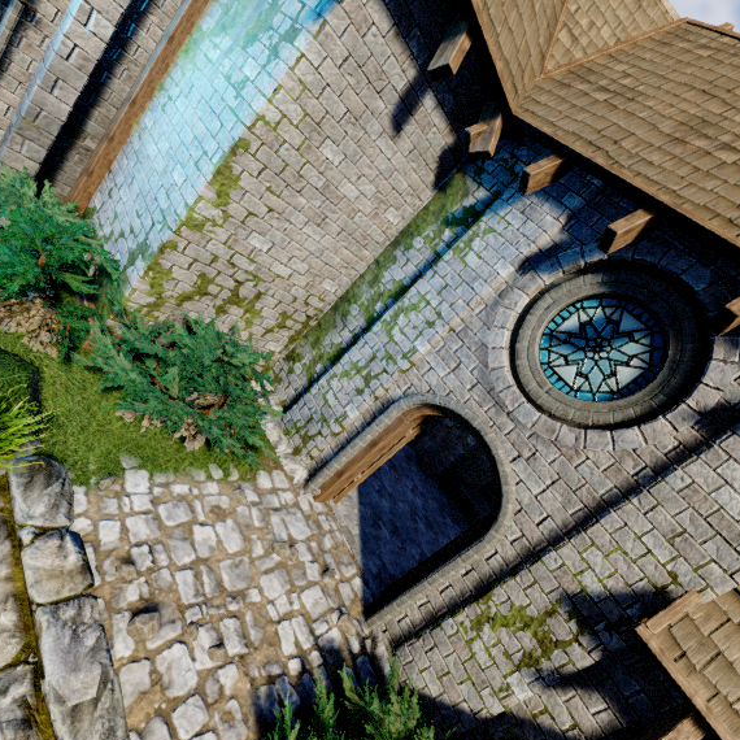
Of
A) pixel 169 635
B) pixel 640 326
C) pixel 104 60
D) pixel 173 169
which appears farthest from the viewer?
pixel 104 60

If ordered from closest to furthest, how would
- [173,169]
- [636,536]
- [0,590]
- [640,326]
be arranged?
1. [0,590]
2. [636,536]
3. [640,326]
4. [173,169]

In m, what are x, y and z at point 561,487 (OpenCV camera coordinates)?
(2.16, 1.33, 4.77)

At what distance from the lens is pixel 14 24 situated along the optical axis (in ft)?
16.8

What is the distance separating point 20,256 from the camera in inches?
184

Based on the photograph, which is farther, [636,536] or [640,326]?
[640,326]

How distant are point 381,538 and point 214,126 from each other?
6.65 metres

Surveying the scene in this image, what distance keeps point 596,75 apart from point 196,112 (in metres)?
5.57

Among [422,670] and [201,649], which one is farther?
[422,670]

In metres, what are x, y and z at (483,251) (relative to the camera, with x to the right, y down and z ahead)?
(1.56, -1.64, 5.81)

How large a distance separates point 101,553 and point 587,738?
17.2ft

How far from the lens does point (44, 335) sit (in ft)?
17.0

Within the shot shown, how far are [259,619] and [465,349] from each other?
4179mm

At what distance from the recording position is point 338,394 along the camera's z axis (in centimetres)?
663

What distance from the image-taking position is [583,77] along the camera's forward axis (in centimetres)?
608

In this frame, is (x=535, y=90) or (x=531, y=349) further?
(x=535, y=90)

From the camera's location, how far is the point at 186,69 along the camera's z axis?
579cm

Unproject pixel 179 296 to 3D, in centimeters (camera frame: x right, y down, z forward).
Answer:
(-267, -102, 574)

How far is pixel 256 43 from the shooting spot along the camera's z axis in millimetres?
4877

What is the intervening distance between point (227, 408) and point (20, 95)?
5.25m

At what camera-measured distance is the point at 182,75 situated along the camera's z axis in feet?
19.1

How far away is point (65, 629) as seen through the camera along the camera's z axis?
3.45 metres

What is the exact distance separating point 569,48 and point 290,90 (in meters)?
4.51
